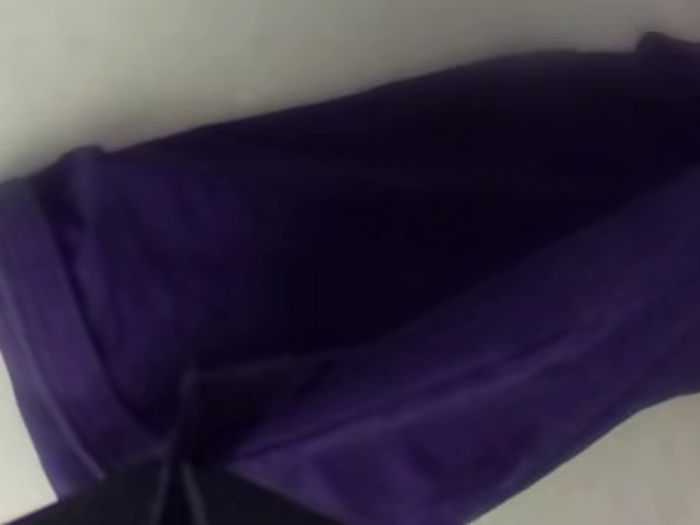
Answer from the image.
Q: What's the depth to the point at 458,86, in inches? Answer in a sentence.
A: The point at 458,86 sits 12.9 in from the camera.
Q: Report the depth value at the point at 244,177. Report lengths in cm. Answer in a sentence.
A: The point at 244,177 lies at roughly 24.7 cm from the camera.
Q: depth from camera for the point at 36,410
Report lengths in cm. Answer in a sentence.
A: The z-distance from the camera to the point at 36,410 is 19.2 cm.
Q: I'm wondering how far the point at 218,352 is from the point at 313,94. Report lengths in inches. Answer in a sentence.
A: The vector from the point at 313,94 to the point at 218,352 has a length of 5.4 in.
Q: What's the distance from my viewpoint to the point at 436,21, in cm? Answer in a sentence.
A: Seen from the camera, the point at 436,21 lies at a depth of 35.3 cm.
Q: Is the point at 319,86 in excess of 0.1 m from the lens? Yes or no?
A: yes
